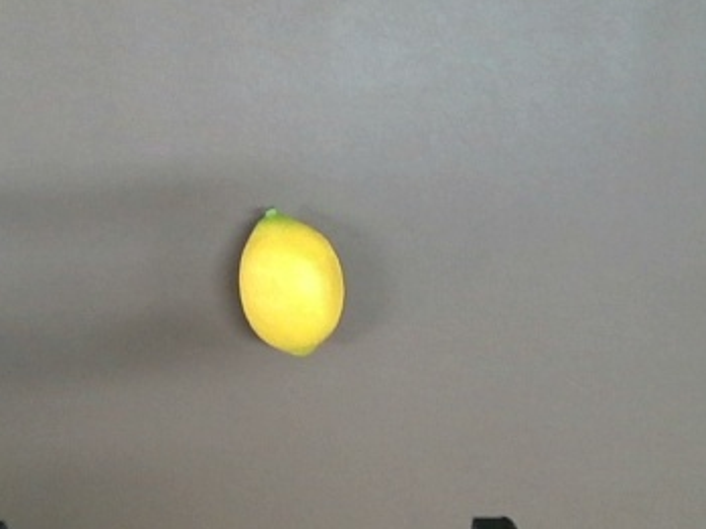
Q: What is the depth value of point (x=181, y=461)?
1. 116.7 centimetres
2. 54.2 centimetres
A: 2
Q: What is the depth value of point (x=510, y=280)?
1. 33.1 centimetres
2. 137.2 centimetres
3. 85.4 centimetres
4. 53.2 centimetres
A: 4
Q: What is the depth value of point (x=619, y=371)?
1. 34.4 centimetres
2. 55.1 centimetres
A: 2
Q: What is the depth value of point (x=53, y=29)?
1. 103.4 centimetres
2. 47.6 centimetres
3. 224.8 centimetres
A: 2
Q: What is the depth value of point (x=398, y=292)?
1. 83.6 centimetres
2. 132.2 centimetres
3. 33.4 centimetres
4. 52.8 centimetres
A: 4
Q: What is the depth value of point (x=445, y=300)?
1. 25.7 centimetres
2. 53.2 centimetres
3. 12.4 centimetres
4. 110.1 centimetres
A: 2
Q: How far does point (x=398, y=292) sit from point (x=53, y=29)?
1. 27.9 centimetres
2. 12.8 centimetres
A: 1
Q: Along the viewing direction, how far away is point (x=270, y=236)?
1. 19.8 centimetres
2. 12.8 centimetres
3. 47.1 centimetres
4. 30.5 centimetres
A: 3
